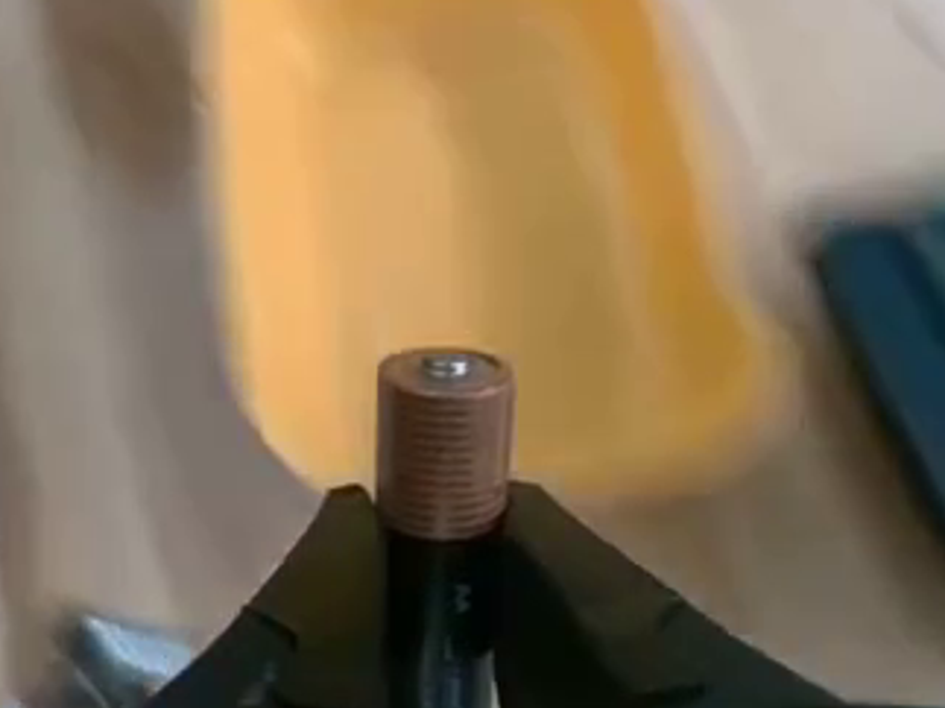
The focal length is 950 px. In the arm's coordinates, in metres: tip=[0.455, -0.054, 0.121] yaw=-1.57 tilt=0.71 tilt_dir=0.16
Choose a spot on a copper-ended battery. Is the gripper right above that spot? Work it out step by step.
Copper-ended battery: pixel (443, 390)
Spot straight below the gripper: (436, 532)
Offset right in the picture ≈ 0.002 m
Offset up in the picture ≈ 0.009 m
Picture right, in the arm's axes = (cos(yaw), sin(yaw)) = (cos(-1.57), sin(-1.57)) = (0.001, -1.000)
Picture up, in the arm's axes = (-sin(yaw), cos(yaw)) = (1.000, 0.001)
Move = offset right × picture right + offset up × picture up = 0.002 × (0.001, -1.000) + 0.009 × (1.000, 0.001) = (0.009, -0.002) m
Target = tip + move = (0.455, -0.054) + (0.009, -0.002) = (0.464, -0.056) m
Length of the move = √(0.009² + (-0.002)²) = 0.009 m
Lined up (within 0.02 m)? 0.009 < 0.02, so yes
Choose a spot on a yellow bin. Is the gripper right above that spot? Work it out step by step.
Yellow bin: pixel (457, 188)
Spot straight below the gripper: (436, 532)
Offset right in the picture ≈ 0.004 m
Offset up in the picture ≈ 0.113 m
Picture right, in the arm's axes = (cos(yaw), sin(yaw)) = (cos(-1.57), sin(-1.57)) = (0.001, -1.000)
Picture up, in the arm's axes = (-sin(yaw), cos(yaw)) = (1.000, 0.001)
Move = offset right × picture right + offset up × picture up = 0.004 × (0.001, -1.000) + 0.113 × (1.000, 0.001) = (0.113, -0.004) m
Target = tip + move = (0.455, -0.054) + (0.113, -0.004) = (0.568, -0.058) m
Length of the move = √(0.113² + (-0.004)²) = 0.113 m
Lined up (within 0.02 m)? 0.113 ≥ 0.02, so no
